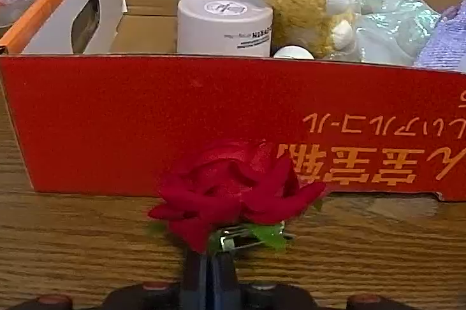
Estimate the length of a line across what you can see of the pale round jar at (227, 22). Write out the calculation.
Physical size ≈ 5.2 cm
Edge pixels: (178, 21), (272, 24)
Apparent size = √((272 − 178)² + (24 − 21)²) = 94 px
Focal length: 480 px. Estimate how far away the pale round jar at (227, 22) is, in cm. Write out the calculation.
Depth = focal length × physical size ÷ apparent size = 480 × 5.2 ÷ 94 = 26.6 cm
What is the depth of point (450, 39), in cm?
27.9
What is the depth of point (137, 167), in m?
0.20
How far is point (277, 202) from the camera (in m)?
0.16
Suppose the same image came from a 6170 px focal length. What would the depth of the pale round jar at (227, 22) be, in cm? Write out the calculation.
Depth = focal length × physical size ÷ apparent size = 6170 × 5.2 ÷ 94 = 341.3 cm
